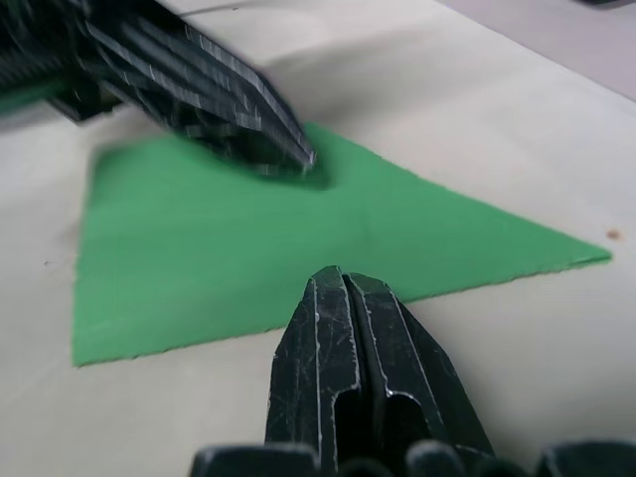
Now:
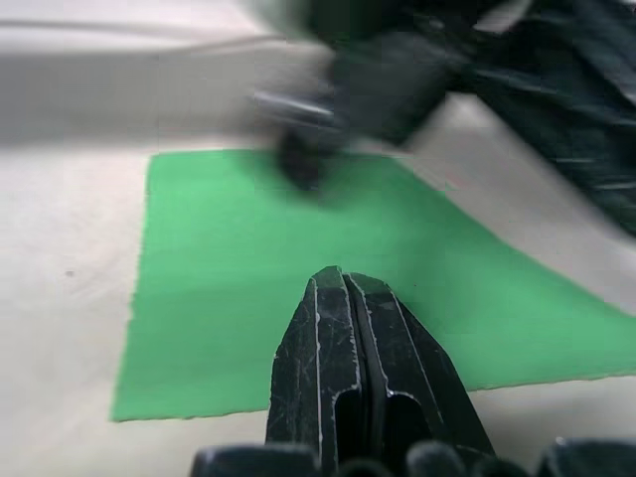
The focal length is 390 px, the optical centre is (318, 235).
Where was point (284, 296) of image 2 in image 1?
[221, 251]
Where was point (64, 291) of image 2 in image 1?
[41, 274]
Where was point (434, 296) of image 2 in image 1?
[354, 228]
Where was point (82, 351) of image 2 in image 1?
[54, 315]
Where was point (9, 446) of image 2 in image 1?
out of view
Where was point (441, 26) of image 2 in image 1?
moved
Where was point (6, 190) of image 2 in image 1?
out of view
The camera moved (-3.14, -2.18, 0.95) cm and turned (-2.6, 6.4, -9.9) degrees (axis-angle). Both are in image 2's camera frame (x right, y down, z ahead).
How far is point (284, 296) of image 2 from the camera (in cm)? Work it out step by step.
In image 1: (221, 251)
Lens distortion: small
With the camera's turn undone = (221, 251) rotated by (2.6, -6.4, 9.9) degrees = (174, 212)
Shift in x = 174 - 284 = -110 px
Pixels from centre = 174 - 318 = -144 px
Depth = (focal length × move right - pixels from centre × move ahead) / shift = (390 × (-3.14) - (-144) × 0.95) / (-110) = (-1224.6 - (-136.8)) / (-110) = -1087.8 / (-110) = 9.9 cm
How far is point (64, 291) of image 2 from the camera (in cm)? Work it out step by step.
In image 1: (41, 274)
Lens distortion: small
With the camera's turn undone = (41, 274) rotated by (2.6, -6.4, 9.9) degrees = (-31, 202)
Shift in x = -31 - 64 = -95 px
Pixels from centre = -31 - 318 = -349 px
Depth = (focal length × move right - pixels from centre × move ahead) / shift = (390 × (-3.14) - (-349) × 0.95) / (-95) = (-1224.6 - (-331.55)) / (-95) = -893.05 / (-95) = 9.4 cm
